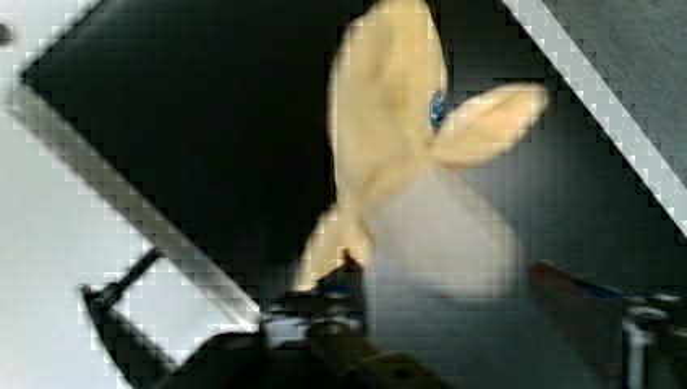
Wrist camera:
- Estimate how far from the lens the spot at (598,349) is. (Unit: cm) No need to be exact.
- Approximately 14 centimetres.
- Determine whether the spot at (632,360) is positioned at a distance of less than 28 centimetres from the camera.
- Yes.
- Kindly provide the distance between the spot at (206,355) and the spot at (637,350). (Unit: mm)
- It's about 100 millimetres.
